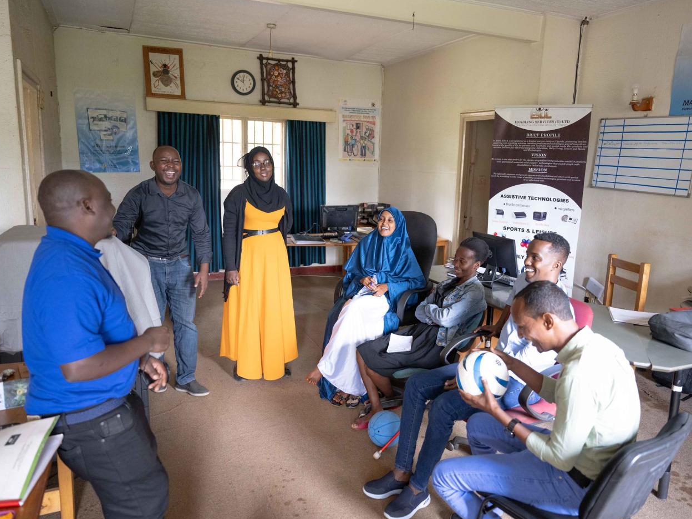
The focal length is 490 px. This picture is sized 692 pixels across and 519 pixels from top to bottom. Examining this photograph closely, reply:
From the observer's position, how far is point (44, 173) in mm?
4126

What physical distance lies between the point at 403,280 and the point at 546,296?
1715 mm

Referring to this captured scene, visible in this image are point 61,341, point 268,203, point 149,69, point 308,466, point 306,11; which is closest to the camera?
point 61,341

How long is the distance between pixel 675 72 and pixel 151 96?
16.5 ft

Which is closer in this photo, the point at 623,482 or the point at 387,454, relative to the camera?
the point at 623,482

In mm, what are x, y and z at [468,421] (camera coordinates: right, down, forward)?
(523, 692, 2096)

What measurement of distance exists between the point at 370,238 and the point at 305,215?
3343 millimetres

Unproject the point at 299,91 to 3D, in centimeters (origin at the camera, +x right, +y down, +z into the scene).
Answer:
(-59, -213, 630)

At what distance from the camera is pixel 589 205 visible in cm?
422

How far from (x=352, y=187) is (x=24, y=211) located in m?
4.45

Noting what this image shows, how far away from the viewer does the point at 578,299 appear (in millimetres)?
4473

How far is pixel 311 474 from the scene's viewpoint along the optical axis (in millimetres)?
2501

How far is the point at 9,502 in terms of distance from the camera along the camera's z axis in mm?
1150

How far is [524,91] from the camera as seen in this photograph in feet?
14.6

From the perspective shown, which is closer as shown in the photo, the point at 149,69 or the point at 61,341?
the point at 61,341

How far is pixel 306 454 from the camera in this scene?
2674mm

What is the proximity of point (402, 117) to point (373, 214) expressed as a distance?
132 centimetres

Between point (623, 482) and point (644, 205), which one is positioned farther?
point (644, 205)

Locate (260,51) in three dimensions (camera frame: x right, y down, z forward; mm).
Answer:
(-1033, -2519, 6007)

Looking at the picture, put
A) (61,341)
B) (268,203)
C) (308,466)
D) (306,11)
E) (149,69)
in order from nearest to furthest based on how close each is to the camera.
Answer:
(61,341) < (308,466) < (268,203) < (306,11) < (149,69)

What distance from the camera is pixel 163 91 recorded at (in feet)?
18.5

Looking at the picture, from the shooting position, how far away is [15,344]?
217cm

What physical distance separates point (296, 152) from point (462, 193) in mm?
2210
